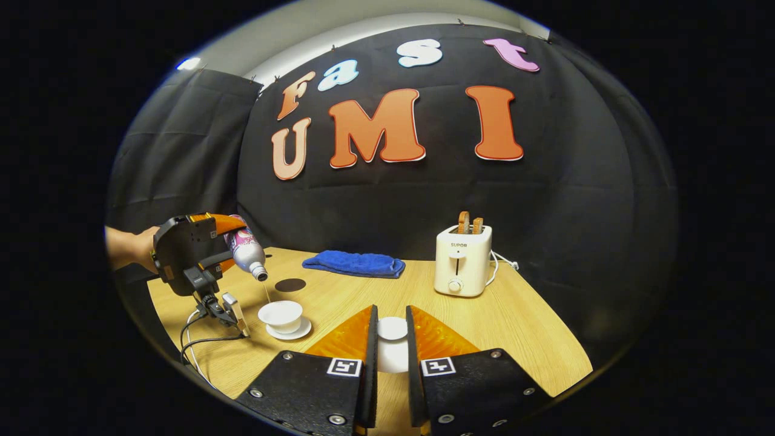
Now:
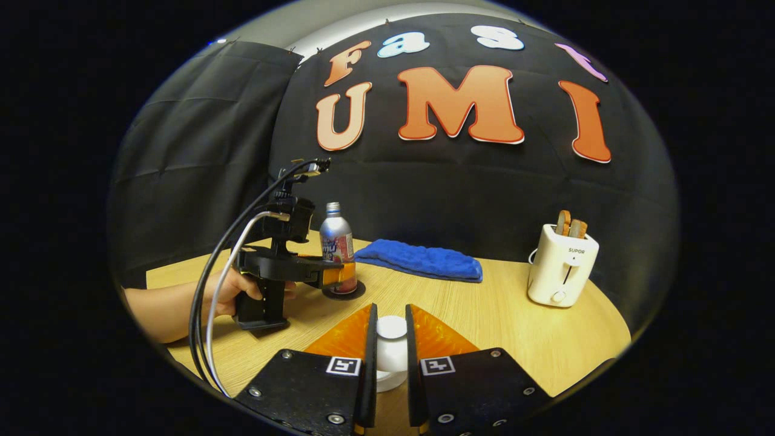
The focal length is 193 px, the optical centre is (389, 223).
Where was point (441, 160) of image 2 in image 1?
[363, 182]
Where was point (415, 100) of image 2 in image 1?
[340, 132]
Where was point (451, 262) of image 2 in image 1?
[375, 263]
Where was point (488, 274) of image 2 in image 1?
[408, 271]
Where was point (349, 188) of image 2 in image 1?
[300, 210]
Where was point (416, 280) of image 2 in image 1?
[344, 278]
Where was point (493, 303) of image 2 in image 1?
[401, 292]
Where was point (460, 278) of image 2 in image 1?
[379, 275]
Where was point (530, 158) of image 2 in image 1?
[434, 170]
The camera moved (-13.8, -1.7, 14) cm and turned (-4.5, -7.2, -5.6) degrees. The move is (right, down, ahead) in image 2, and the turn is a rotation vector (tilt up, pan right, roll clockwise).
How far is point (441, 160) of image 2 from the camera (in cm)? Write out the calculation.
Match in image 1: (363, 182)
Lens distortion: too large to triangulate
Depth by eye ≈ 49.5 cm
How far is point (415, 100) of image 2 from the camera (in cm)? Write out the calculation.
Match in image 1: (340, 132)
Lens distortion: too large to triangulate
Depth by eye ≈ 46.9 cm
